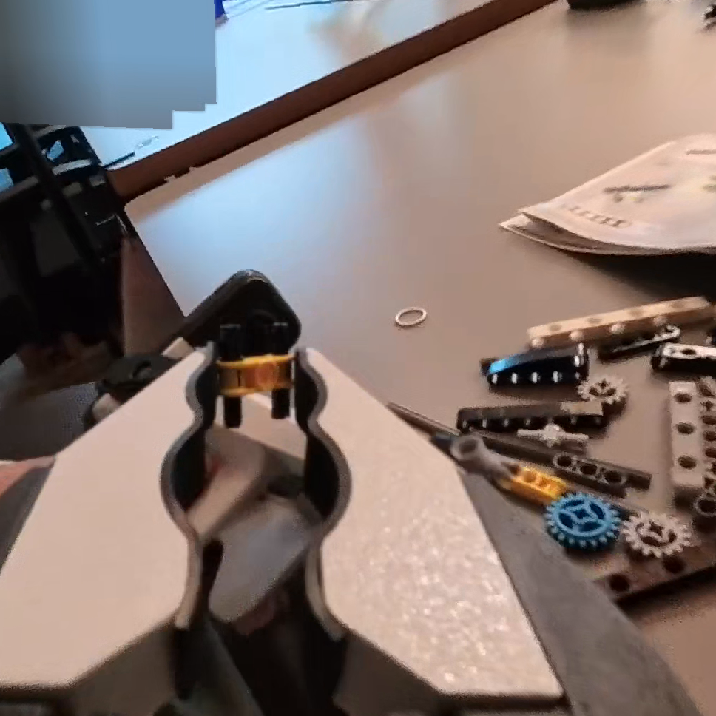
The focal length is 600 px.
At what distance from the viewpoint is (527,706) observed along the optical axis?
0.210 feet

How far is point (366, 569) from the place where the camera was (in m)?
0.077

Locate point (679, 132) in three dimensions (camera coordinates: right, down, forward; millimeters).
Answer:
(199, -141, 436)

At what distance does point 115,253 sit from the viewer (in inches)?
32.81

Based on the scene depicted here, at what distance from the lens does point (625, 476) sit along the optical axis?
0.706ft

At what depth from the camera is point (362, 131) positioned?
2.068 ft

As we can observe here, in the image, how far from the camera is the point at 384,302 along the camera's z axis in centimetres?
35.9

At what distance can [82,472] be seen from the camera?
86 mm

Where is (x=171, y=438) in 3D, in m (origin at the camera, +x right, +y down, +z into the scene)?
(-0.032, 0.014, 0.096)

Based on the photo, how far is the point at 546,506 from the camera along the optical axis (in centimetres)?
22.2

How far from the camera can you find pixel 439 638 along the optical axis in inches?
2.71
